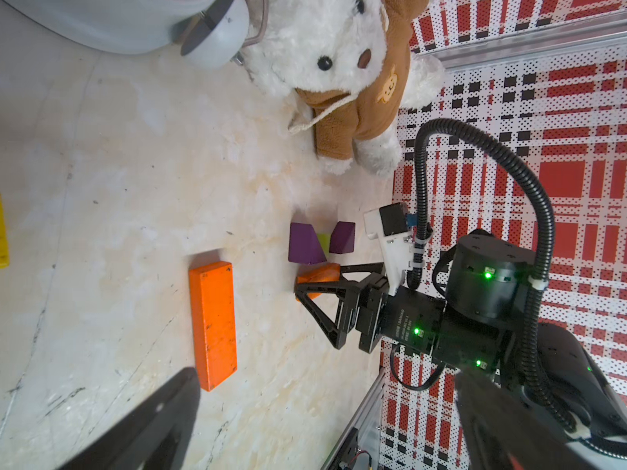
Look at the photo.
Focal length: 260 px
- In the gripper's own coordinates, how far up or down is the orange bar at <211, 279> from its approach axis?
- down 30 millimetres
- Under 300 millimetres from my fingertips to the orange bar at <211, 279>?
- yep
